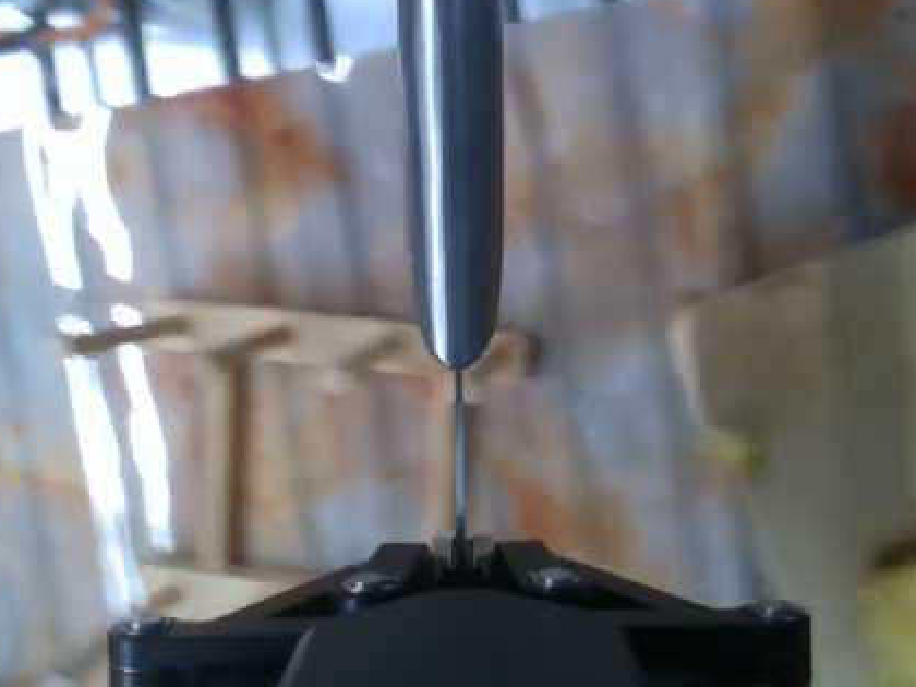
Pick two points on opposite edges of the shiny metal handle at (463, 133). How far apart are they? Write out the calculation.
True span: about 1.4 cm
Endpoints: (410, 135), (502, 133)
Span in pixels = sqrt((502 - 410)^2 + (135 - 133)^2) = 92 px
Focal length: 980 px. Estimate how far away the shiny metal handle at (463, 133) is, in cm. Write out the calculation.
Distance from the camera = focal length * true span / span in pixels = 980 * 1.4 / 92 = 14.9 cm
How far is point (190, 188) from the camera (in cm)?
41.9
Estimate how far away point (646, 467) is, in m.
0.405
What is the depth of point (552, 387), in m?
0.407
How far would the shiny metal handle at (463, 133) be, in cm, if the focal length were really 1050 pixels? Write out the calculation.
Distance from the camera = focal length * true span / span in pixels = 1050 * 1.4 / 92 = 16.0 cm
